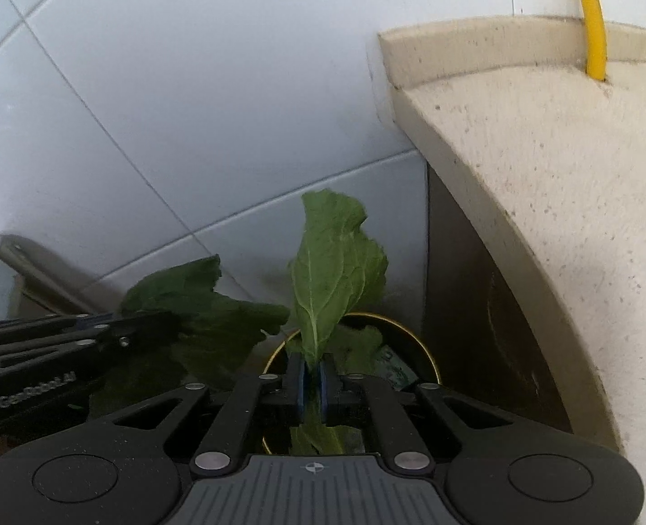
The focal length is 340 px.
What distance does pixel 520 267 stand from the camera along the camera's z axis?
13.6cm

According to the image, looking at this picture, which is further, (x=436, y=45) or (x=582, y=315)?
(x=436, y=45)

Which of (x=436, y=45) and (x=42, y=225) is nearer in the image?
(x=436, y=45)

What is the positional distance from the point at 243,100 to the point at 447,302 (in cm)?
30.5

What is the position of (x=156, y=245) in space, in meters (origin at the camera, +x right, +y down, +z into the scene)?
(-0.159, -0.018, 0.295)

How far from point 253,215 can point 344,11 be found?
18.8cm

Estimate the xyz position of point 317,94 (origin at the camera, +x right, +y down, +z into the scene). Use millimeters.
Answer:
(-3, -119, 218)

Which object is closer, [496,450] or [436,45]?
[496,450]

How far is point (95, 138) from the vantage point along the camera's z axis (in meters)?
0.194

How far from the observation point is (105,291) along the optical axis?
0.327m

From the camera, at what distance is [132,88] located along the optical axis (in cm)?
17.6

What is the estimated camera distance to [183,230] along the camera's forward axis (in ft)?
0.947

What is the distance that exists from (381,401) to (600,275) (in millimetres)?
116

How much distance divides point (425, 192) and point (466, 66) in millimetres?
135

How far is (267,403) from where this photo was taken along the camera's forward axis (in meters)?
0.083

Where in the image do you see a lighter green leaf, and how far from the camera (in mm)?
[333,271], 135 mm

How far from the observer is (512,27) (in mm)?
175

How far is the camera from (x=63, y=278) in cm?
29.2
